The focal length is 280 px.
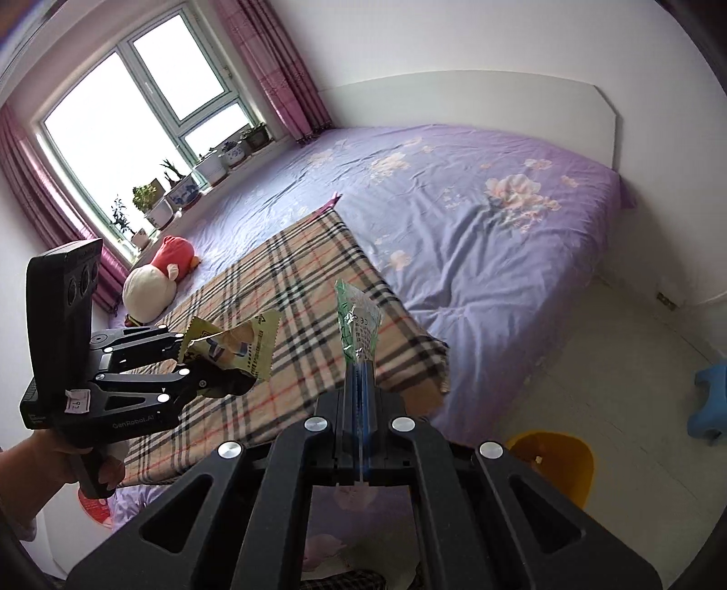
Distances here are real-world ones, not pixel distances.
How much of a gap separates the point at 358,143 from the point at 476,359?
1.388 m

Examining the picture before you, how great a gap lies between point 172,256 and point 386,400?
1414 millimetres

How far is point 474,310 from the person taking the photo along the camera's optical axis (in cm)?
51.3

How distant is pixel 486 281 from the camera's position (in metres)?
0.540

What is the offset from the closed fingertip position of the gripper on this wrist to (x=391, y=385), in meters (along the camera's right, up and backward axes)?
(0.021, -0.030, -0.077)

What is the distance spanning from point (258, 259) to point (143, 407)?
15.40 inches

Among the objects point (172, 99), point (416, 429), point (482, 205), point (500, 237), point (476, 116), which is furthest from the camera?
point (172, 99)

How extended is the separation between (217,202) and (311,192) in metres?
0.910

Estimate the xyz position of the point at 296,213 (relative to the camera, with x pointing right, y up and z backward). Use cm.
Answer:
(-28.6, 36.6, -113.3)

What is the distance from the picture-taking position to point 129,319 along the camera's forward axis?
1028 mm

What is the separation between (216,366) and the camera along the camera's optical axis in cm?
14.5

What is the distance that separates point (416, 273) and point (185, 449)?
1.882ft

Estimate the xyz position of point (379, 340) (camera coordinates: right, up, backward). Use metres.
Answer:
(0.014, -0.035, -0.238)

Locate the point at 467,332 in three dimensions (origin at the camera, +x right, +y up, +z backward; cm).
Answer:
(19.2, -6.2, -48.7)

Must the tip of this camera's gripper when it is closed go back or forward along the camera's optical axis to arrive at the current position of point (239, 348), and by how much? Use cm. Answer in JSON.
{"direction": "forward", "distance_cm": 2.2}

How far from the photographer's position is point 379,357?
0.226m

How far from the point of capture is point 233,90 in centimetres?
144.5

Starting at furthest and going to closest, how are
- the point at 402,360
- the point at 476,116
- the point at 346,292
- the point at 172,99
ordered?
the point at 172,99, the point at 476,116, the point at 402,360, the point at 346,292

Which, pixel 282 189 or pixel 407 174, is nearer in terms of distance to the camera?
pixel 407 174

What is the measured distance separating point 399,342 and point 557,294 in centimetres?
42.9

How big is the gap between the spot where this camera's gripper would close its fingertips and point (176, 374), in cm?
11.2

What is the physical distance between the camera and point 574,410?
0.666m

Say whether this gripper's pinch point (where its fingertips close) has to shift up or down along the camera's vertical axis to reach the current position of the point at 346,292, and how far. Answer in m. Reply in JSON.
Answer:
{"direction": "up", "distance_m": 0.039}

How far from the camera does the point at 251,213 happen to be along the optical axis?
1.346 metres

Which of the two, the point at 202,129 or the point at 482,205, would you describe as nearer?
the point at 482,205

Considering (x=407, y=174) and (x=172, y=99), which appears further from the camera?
(x=172, y=99)

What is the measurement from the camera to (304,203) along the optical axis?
116.9 centimetres
